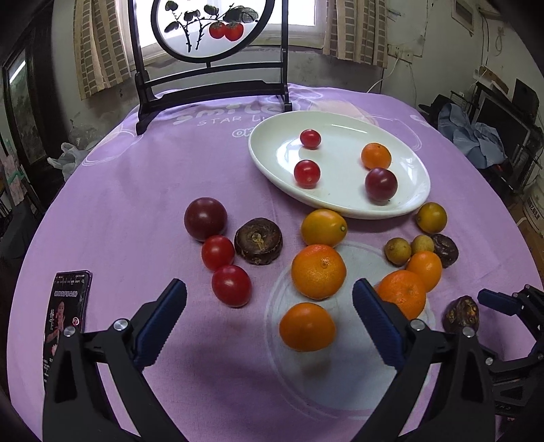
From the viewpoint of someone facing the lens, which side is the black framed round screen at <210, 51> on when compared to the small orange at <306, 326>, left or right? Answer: right
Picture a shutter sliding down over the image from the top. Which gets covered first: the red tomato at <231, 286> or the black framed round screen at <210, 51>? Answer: the black framed round screen
